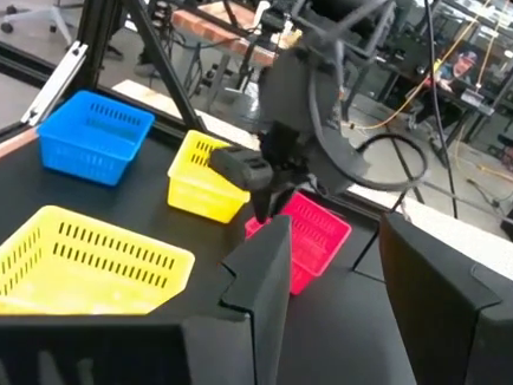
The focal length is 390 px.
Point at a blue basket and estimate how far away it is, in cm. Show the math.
Pixel: (91, 135)
Edge pixels: (44, 121), (136, 152)
Span in pixels = √((136 - 44)² + (152 - 121)²) = 97 px
Real span ≈ 13.7 cm
Distance from the camera = focal length × real span / span in pixels = 390 × 13.7 / 97 = 55.1 cm
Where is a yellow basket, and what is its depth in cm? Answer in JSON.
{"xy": [72, 266], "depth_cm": 39.1}
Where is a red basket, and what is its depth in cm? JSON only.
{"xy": [319, 229], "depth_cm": 59.7}
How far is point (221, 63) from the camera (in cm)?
258.4
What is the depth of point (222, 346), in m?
0.040
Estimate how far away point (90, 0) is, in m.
0.582
